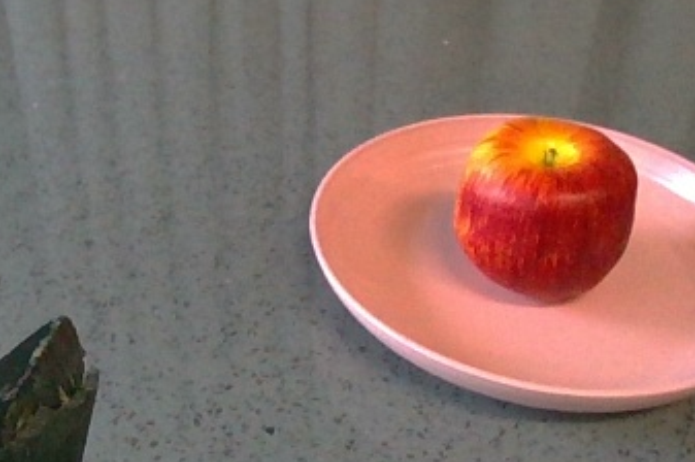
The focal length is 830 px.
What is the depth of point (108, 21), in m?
0.624
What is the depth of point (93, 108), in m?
0.497
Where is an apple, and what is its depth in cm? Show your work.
Location: (549, 186)
Edges: (517, 292), (574, 122)
Apparent size = √((574 - 517)² + (292 - 122)²) = 179 px
True size ≈ 7.2 cm
Depth = focal length × true size / apparent size = 830 × 7.2 / 179 = 33.4 cm
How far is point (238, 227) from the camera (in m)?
0.386
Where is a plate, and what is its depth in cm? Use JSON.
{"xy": [691, 308], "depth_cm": 32.9}
